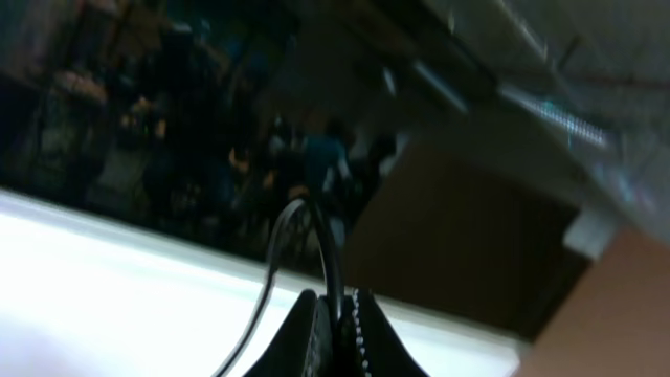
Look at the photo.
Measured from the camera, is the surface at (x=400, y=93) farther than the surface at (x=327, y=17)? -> yes
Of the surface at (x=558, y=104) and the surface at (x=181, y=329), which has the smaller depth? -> surface at (x=181, y=329)
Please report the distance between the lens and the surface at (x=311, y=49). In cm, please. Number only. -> 271
